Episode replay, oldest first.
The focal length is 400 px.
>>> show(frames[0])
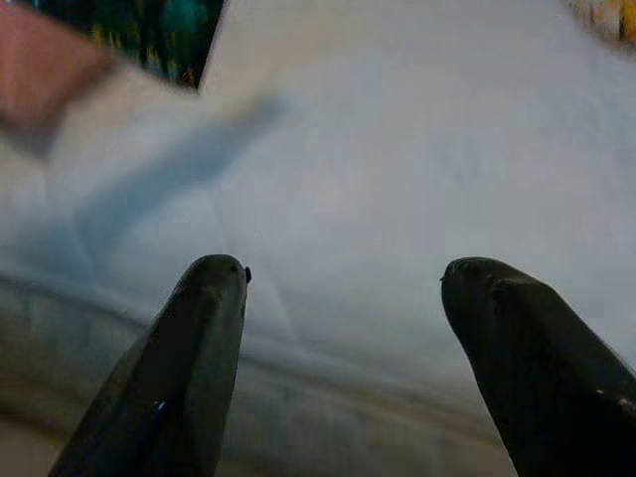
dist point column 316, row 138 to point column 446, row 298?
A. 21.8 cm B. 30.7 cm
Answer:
B
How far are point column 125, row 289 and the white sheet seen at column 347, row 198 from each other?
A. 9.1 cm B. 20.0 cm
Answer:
B
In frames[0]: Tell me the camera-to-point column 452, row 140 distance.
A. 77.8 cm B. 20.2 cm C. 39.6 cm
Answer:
C
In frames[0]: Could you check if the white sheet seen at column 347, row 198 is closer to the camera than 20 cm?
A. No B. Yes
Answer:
A
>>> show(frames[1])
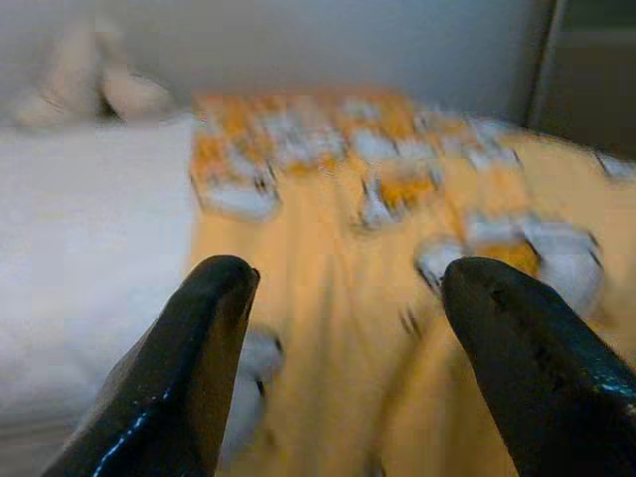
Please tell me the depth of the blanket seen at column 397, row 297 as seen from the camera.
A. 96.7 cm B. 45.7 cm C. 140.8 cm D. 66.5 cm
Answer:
B
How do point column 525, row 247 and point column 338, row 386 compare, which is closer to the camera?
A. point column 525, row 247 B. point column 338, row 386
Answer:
B
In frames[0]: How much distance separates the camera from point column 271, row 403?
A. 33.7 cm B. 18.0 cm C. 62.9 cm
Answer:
A
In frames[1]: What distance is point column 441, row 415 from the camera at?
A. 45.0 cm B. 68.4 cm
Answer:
A
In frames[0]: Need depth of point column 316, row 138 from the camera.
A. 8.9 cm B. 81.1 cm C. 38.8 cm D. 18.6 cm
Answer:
C
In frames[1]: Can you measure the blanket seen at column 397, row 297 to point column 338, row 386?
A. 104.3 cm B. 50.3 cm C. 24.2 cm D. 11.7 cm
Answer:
D
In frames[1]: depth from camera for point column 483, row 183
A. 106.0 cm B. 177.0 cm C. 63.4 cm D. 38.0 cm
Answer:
C
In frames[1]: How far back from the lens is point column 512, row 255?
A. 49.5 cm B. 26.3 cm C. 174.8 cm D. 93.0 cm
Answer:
A
